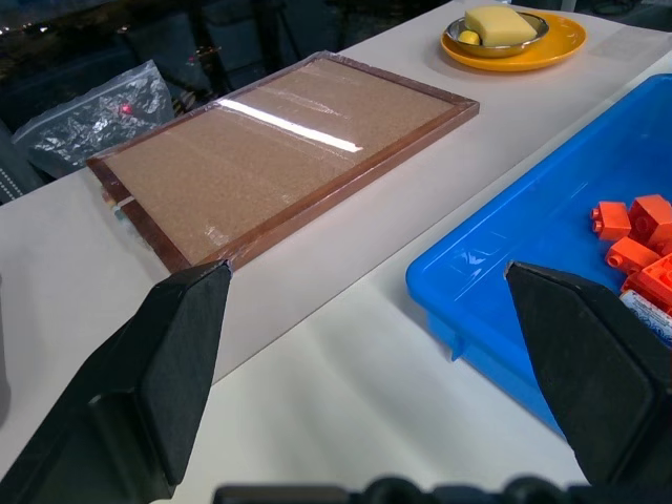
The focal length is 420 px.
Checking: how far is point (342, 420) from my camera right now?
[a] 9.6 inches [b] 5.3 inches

[a]

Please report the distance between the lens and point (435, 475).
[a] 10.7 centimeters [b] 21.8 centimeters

[b]

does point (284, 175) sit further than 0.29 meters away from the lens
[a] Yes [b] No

[a]

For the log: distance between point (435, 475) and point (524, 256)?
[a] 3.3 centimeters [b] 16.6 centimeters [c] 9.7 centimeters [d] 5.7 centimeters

[b]

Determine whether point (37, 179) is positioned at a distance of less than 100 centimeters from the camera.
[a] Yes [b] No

[a]

